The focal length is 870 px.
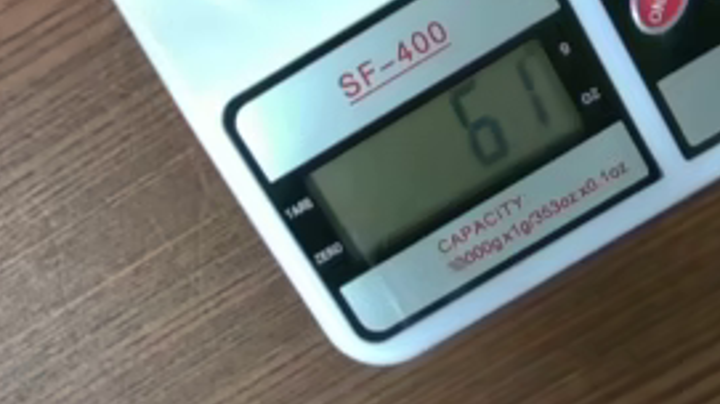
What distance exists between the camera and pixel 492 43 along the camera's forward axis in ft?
0.530

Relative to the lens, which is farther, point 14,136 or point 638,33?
point 14,136

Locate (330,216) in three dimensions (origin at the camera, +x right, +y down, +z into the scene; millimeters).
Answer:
(-5, 3, 168)

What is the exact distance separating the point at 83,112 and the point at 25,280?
3.9 cm

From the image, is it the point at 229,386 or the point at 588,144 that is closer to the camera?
the point at 588,144

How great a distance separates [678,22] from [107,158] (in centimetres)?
12.0

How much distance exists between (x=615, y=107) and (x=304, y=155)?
0.060 meters

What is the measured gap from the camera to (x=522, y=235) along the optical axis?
167mm

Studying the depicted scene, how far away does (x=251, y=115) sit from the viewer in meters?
0.165

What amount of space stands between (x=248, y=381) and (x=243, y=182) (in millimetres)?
49

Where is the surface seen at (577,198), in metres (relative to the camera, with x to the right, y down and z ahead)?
(0.043, -0.001, 0.165)

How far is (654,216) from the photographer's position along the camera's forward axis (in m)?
0.180

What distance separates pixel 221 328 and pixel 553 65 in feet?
0.295

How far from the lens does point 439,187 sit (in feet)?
0.544

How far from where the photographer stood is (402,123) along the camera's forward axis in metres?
0.164

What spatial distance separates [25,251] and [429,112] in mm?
94

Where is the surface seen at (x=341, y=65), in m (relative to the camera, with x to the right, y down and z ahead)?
(-0.003, -0.025, 0.163)

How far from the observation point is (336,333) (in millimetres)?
172

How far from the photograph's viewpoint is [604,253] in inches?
7.15

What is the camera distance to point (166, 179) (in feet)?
0.620
